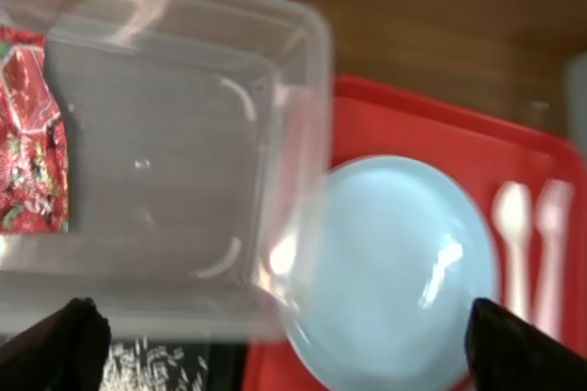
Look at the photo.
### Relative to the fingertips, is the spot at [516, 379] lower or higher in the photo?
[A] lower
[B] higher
[A] lower

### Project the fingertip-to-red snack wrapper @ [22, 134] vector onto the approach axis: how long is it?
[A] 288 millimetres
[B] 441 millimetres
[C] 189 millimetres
[C] 189 millimetres

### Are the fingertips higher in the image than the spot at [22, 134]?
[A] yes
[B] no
[B] no

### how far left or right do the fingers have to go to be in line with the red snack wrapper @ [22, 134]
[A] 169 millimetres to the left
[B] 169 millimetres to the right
[A] 169 millimetres to the left

